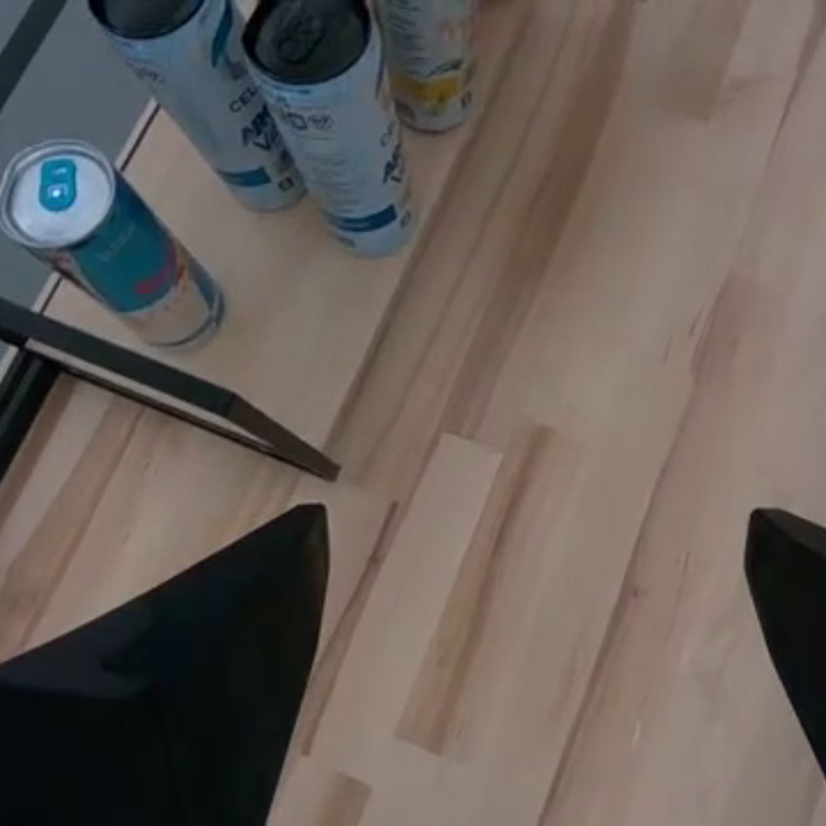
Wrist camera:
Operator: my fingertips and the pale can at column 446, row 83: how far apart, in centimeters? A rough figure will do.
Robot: 38
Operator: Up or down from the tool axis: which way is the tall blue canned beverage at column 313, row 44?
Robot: up
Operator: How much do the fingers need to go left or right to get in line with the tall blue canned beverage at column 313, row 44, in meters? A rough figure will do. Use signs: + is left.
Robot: 0.08
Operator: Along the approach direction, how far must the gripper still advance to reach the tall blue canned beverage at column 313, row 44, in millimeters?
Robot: 238
